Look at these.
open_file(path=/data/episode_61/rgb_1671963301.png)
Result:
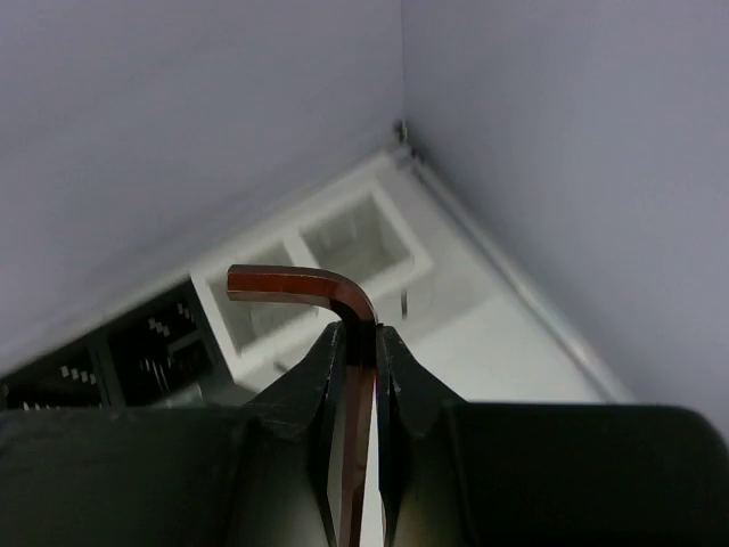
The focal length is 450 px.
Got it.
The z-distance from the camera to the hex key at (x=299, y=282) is 134 mm.
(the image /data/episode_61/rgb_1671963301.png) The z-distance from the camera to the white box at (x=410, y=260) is 377 mm.
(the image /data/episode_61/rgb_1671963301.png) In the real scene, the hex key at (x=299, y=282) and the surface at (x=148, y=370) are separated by 306 mm, point to point.
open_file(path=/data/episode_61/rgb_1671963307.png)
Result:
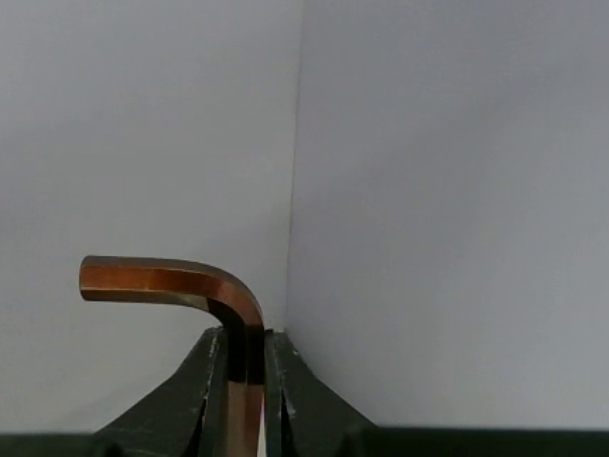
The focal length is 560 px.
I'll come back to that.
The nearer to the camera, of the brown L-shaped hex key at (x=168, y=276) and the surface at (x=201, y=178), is the brown L-shaped hex key at (x=168, y=276).
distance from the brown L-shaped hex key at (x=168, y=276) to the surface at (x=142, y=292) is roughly 8 mm
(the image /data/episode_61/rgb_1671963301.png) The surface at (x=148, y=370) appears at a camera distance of 380 mm.
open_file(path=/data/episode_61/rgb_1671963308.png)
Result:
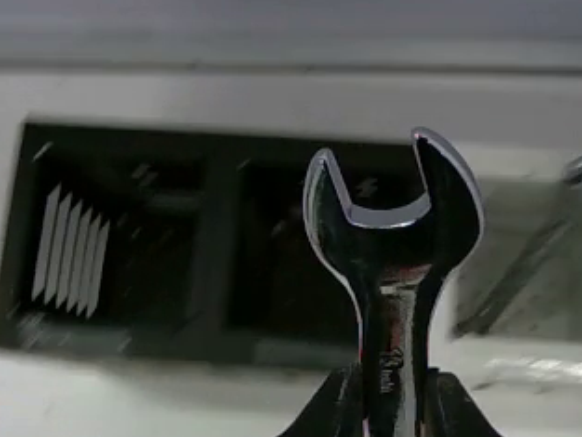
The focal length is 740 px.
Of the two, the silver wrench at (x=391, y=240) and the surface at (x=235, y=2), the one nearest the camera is the silver wrench at (x=391, y=240).
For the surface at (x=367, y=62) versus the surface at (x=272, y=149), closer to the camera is the surface at (x=272, y=149).
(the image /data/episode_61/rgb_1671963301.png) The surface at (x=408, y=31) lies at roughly 477 mm from the camera.
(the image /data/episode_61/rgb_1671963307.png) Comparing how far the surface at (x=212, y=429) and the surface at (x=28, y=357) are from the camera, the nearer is the surface at (x=212, y=429).
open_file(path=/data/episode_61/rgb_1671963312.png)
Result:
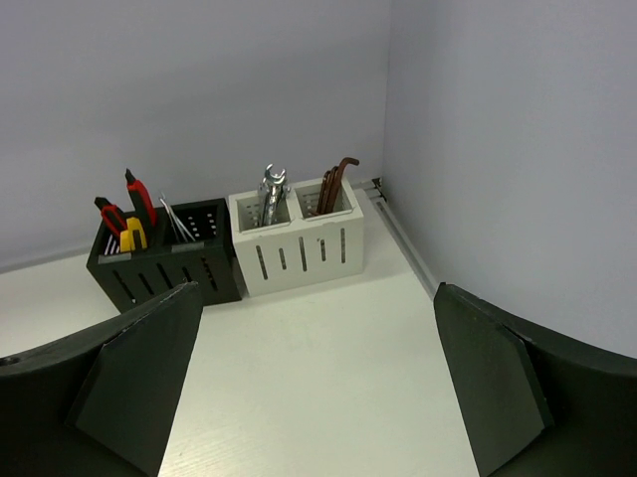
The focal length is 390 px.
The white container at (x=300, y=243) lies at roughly 573 mm from the camera.
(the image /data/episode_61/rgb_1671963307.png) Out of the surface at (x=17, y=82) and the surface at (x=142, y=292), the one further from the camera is the surface at (x=17, y=82).
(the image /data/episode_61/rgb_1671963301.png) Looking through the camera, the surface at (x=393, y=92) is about 562 mm away.
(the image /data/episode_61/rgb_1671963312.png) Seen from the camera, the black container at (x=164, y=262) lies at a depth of 535 mm.
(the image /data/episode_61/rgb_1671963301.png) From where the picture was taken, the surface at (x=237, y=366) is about 357 mm away.
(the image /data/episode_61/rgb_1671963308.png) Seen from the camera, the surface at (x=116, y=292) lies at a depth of 447 mm.
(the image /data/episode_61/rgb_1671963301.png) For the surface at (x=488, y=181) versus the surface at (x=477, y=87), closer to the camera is the surface at (x=477, y=87).
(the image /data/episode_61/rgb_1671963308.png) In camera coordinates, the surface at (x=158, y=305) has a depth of 443 mm.
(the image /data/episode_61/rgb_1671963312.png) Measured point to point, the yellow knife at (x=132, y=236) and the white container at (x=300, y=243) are 244 mm apart.
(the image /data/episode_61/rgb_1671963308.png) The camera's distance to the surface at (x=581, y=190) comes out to 322 mm.
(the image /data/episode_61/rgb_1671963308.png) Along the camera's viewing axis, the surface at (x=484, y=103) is 479 mm out.
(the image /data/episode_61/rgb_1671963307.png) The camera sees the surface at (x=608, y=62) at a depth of 193 mm.
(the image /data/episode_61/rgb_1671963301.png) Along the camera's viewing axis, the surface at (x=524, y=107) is 378 mm out.
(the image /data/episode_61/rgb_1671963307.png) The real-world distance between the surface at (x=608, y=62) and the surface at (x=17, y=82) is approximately 225 mm.
